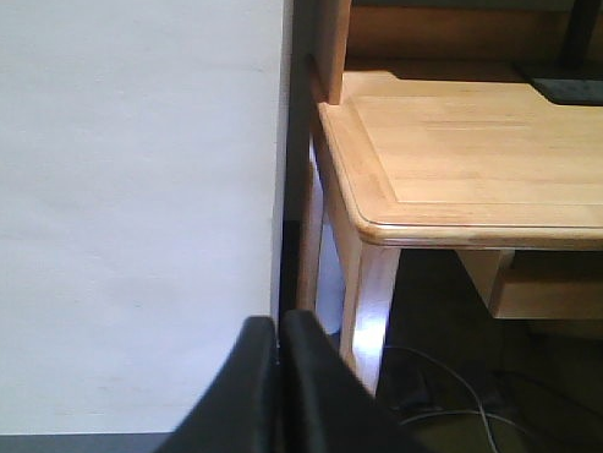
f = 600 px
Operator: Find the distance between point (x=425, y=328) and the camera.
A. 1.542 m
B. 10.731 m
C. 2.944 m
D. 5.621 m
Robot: A
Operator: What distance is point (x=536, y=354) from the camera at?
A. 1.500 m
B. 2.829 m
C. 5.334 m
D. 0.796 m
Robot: A
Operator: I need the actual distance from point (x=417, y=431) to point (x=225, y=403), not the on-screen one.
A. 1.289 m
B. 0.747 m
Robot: A
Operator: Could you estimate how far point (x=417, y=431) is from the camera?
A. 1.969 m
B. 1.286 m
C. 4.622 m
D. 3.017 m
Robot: B
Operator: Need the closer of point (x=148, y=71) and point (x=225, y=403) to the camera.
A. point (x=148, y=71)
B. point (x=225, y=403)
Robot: B
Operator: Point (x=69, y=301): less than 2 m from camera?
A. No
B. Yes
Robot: B
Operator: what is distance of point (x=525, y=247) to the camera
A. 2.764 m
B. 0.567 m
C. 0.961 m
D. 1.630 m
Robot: B
